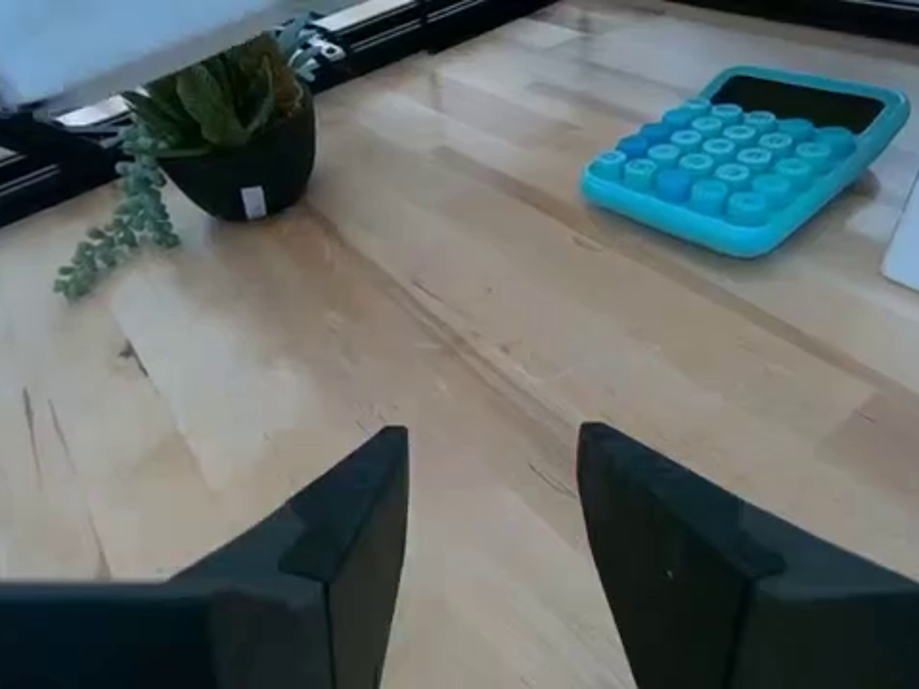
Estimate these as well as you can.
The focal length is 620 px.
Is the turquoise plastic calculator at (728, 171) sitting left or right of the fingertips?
right

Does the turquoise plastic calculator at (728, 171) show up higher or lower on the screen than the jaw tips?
higher

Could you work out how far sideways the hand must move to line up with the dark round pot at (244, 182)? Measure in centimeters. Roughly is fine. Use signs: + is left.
13

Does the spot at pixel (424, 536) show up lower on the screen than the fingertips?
yes

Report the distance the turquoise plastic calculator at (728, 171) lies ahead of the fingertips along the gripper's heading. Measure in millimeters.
215

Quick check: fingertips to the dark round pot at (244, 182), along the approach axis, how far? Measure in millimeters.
270

